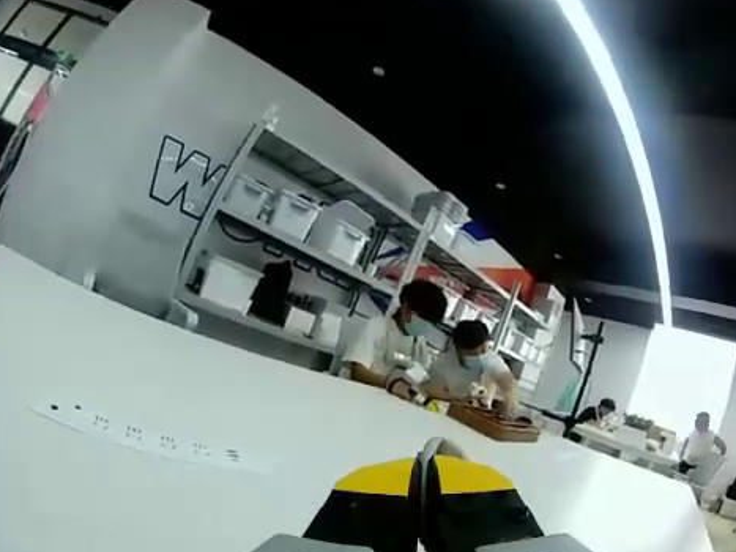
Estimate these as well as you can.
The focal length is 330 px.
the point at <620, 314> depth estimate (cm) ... 447.7
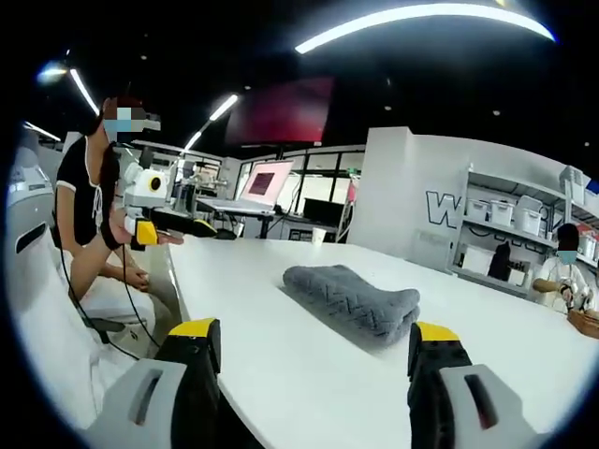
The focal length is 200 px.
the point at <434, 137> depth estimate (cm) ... 235.7
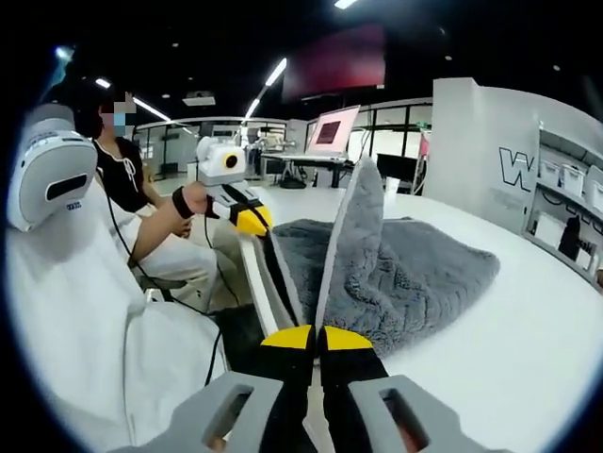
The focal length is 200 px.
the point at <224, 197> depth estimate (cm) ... 28.1
